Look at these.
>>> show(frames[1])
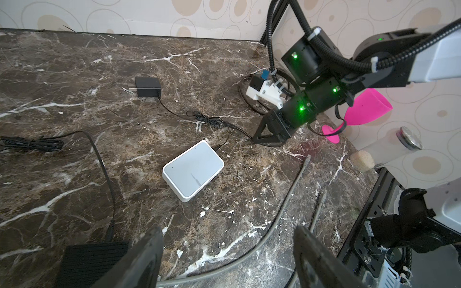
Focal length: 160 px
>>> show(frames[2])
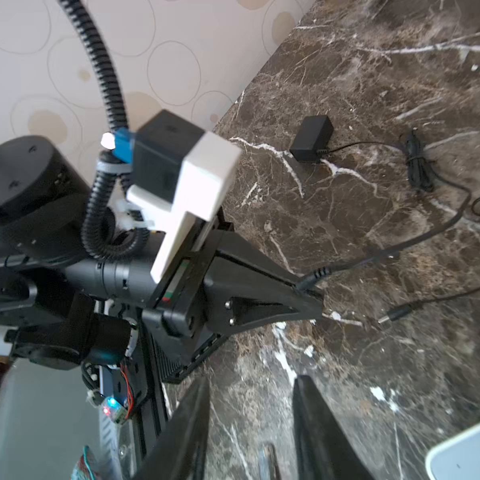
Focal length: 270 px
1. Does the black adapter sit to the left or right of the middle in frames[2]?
right
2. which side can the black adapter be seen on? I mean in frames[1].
left
